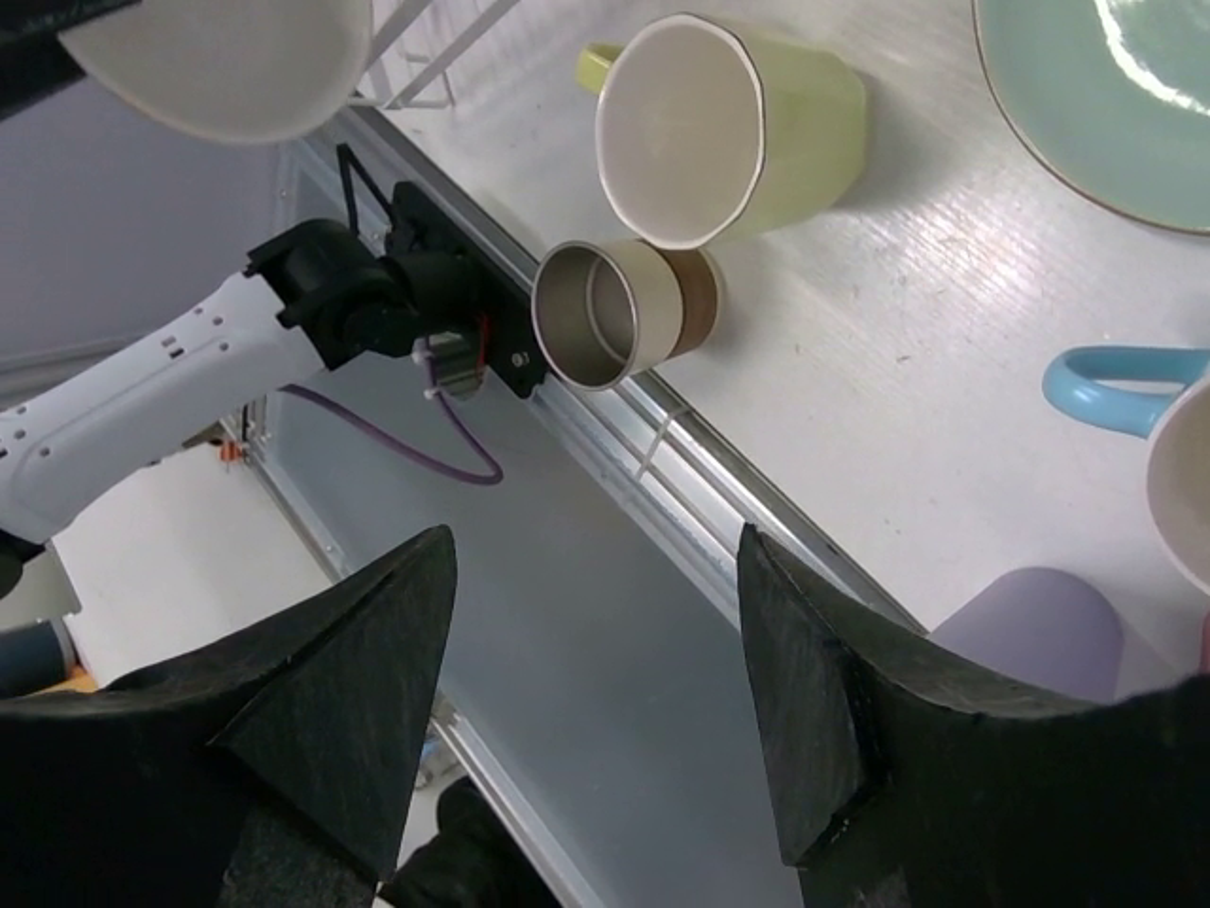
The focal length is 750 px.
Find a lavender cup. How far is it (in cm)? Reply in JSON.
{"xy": [1040, 627], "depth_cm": 29.4}
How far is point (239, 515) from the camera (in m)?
2.514
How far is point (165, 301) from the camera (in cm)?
73.4
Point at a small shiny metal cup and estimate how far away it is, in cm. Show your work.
Position in the image: (615, 313)
Edges: (532, 319), (715, 308)
Size in pixels = √((715 - 532)² + (319 - 308)²) = 183 px
Physical size ≈ 10.1 cm
Depth = focal length · physical size / size in pixels = 750 · 10.1 / 183 = 41.4 cm
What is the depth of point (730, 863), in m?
0.569
